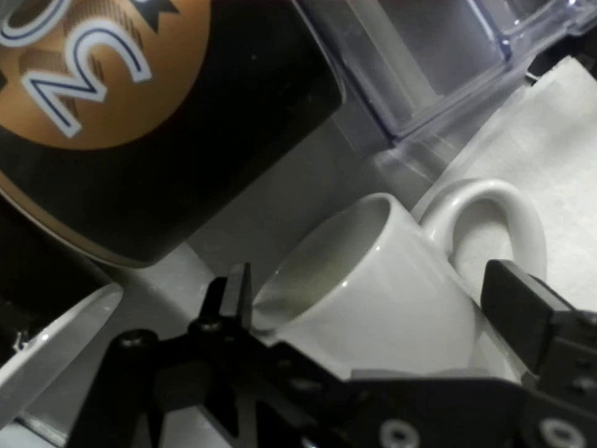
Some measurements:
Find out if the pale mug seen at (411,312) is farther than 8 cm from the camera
Yep.
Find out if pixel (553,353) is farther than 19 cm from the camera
Nope.
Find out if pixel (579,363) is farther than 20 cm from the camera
Nope.
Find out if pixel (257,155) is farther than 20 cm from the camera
Nope.
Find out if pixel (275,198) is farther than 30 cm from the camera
Nope.
